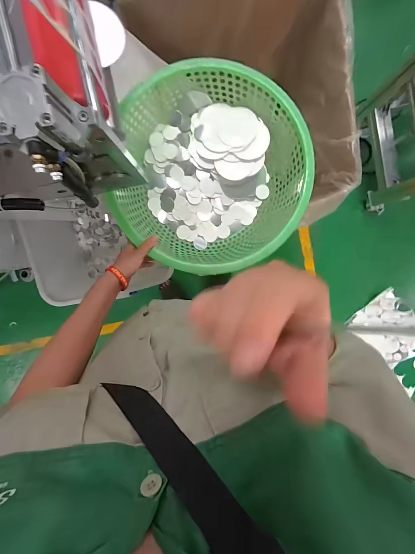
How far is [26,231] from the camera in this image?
979mm

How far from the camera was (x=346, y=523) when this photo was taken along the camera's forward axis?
0.527ft

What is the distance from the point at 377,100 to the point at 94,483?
1480 mm

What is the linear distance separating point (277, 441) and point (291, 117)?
0.59 metres

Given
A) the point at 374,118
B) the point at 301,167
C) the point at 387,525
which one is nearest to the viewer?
the point at 387,525

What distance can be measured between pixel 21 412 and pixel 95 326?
9.84 inches

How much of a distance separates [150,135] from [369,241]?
1.31 meters

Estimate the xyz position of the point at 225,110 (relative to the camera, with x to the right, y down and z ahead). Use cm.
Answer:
(4.1, -37.7, 61.7)

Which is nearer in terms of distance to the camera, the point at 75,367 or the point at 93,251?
the point at 75,367

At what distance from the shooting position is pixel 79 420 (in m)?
0.22

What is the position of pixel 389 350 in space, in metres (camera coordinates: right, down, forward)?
(0.931, 0.376, 1.396)

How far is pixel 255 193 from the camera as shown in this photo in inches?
26.87

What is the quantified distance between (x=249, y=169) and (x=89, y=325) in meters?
0.49

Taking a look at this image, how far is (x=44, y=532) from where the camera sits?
15.5 cm

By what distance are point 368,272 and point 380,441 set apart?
147.6 centimetres

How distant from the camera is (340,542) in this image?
15.6cm

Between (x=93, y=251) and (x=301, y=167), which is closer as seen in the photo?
(x=301, y=167)

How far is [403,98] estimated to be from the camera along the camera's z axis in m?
1.15

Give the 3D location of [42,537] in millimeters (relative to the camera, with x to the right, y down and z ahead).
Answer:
(-92, 145, 152)

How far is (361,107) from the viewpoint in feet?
3.88

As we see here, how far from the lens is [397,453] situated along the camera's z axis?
8.78 inches

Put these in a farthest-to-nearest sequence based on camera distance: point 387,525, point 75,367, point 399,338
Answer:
1. point 399,338
2. point 75,367
3. point 387,525
